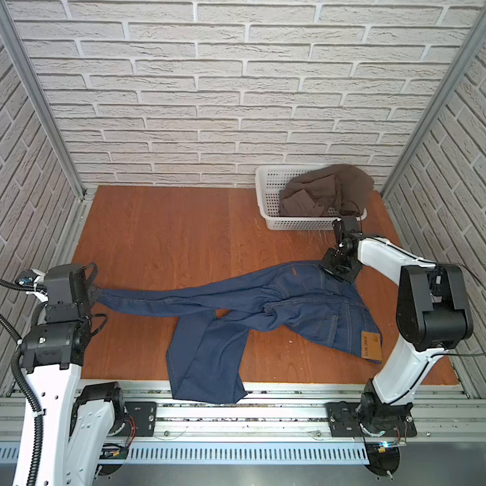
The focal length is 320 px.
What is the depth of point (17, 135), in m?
0.882
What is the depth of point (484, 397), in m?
0.817
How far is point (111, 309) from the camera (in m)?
0.761
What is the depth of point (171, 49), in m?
0.877
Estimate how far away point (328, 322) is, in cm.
86.2
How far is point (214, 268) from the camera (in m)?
1.030
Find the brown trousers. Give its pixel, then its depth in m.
(333, 190), 1.132 m
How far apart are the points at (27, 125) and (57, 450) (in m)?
0.855
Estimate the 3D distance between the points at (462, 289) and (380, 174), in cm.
79.4
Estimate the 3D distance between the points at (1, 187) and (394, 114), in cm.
117.2
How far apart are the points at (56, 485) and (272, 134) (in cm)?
101.2
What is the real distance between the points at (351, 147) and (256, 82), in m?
0.435
